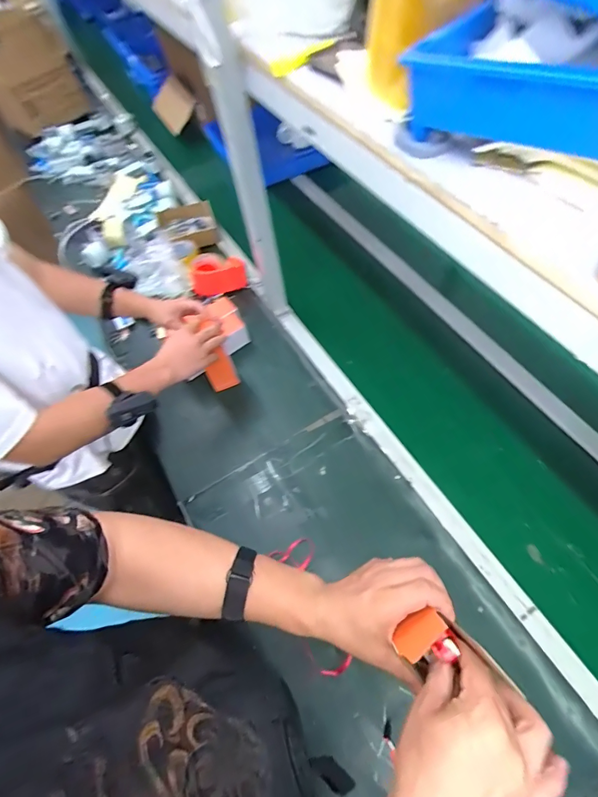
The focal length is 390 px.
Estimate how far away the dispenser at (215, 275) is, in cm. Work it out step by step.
Edge pixels: (188, 276), (247, 276)
Real size ≈ 15.8 cm
Size in pixels = 247 − 188 = 59 px
Depth = focal length × real size ÷ size in pixels = 390 × 15.8 ÷ 59 = 104.4 cm
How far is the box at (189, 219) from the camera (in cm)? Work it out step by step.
Edge pixels: (160, 228), (212, 214)
Real size ≈ 16.4 cm
Size in pixels = √((212 − 160)² + (228 − 214)²) = 54 px
Depth = focal length × real size ÷ size in pixels = 390 × 16.4 ÷ 54 = 118.4 cm
